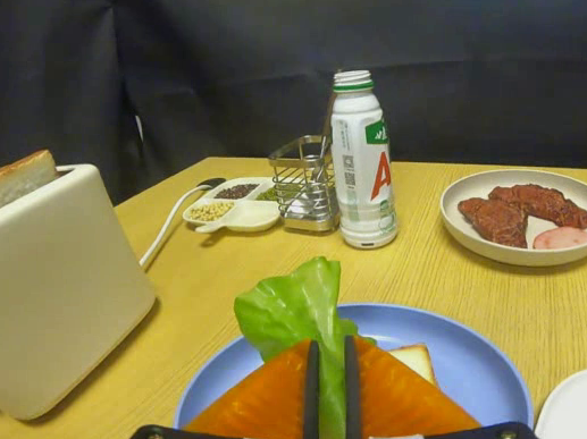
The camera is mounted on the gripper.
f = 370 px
Measured across, the white bottle at pixel <360, 129> comes to 54 mm.
The distance between the lens and the white bottle at pixel <360, 129> is 340 mm.
The z-distance from the camera to the blue plate at pixel <481, 381> is 185 mm.
